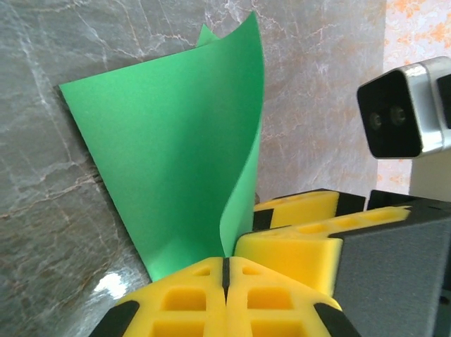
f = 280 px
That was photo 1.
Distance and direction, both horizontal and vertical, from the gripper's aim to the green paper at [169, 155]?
Left by 2.2 centimeters; up by 3.1 centimeters
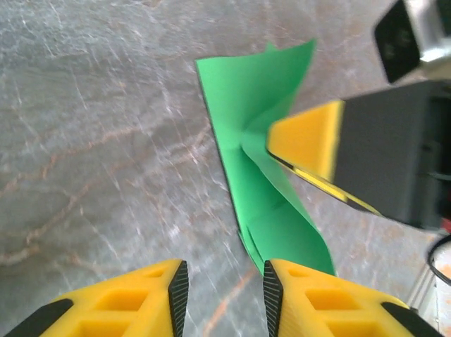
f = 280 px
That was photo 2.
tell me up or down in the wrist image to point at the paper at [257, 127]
Up
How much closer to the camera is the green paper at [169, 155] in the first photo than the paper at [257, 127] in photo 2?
6.6 centimeters
